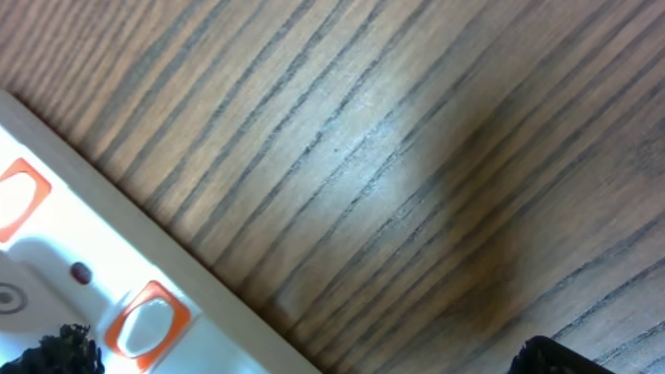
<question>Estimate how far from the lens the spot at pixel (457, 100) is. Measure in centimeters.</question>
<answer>The spot at pixel (457, 100) is at a depth of 11.4cm.</answer>
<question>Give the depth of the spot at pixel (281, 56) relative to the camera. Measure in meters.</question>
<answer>The range from the camera to the spot at pixel (281, 56) is 0.122m.</answer>
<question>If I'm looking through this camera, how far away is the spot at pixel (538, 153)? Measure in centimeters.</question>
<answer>The z-distance from the camera to the spot at pixel (538, 153) is 11.1cm.</answer>
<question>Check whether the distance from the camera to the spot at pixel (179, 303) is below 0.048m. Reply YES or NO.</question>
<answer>NO</answer>
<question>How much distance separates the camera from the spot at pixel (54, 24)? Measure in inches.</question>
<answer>The camera is separated from the spot at pixel (54, 24) by 5.4in.</answer>
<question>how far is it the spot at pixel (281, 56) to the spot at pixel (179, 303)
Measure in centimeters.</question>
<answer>The Euclidean distance from the spot at pixel (281, 56) to the spot at pixel (179, 303) measures 7.4cm.</answer>
